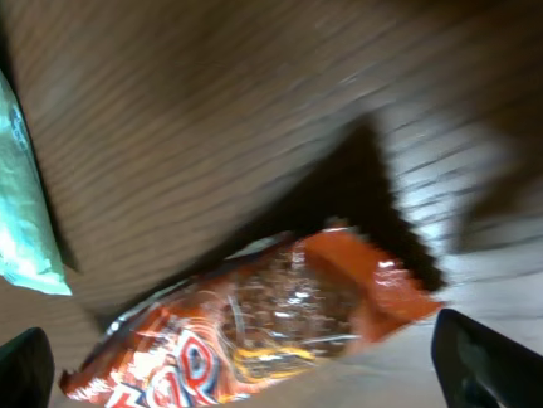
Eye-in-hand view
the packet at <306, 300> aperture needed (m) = 0.040
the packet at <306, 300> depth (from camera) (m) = 0.107
